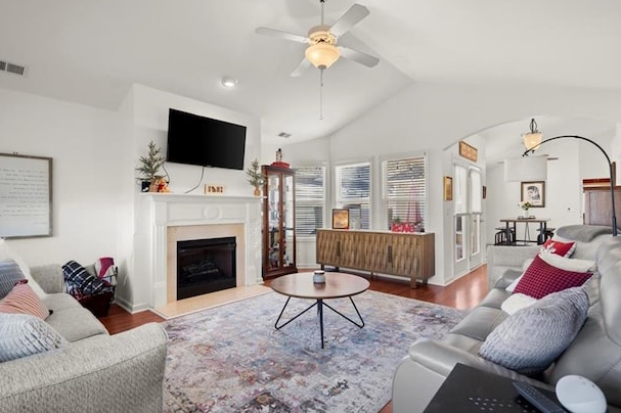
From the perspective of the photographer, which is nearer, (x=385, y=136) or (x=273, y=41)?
(x=273, y=41)

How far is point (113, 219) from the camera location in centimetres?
405

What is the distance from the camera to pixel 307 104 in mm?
4802

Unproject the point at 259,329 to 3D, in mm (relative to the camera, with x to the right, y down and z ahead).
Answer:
(-488, 1182, 3045)

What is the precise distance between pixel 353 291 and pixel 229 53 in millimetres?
2891

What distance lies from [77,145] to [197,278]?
2.14 m

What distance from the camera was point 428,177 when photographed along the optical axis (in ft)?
16.0

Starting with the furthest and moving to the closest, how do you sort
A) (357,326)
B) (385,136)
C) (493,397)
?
(385,136), (357,326), (493,397)

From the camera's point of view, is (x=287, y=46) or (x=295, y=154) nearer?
(x=287, y=46)

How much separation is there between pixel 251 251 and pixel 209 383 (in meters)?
2.64

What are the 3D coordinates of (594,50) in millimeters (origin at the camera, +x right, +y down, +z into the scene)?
(2411, -1321, 2647)

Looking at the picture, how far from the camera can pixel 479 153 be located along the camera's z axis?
251 inches

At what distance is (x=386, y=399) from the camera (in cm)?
195

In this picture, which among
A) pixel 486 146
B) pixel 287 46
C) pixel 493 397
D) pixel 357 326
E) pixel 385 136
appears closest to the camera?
pixel 493 397

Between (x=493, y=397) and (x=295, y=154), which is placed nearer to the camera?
(x=493, y=397)

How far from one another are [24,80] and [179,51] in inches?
61.6

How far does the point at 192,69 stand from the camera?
3646 millimetres

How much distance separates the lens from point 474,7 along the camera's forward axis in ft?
8.04

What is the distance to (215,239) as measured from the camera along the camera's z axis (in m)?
4.36

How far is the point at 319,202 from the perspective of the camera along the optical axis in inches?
242

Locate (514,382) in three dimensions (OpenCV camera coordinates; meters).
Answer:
(0.59, 0.51, 0.91)

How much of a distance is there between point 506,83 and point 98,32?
450 centimetres

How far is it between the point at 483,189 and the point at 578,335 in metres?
6.42
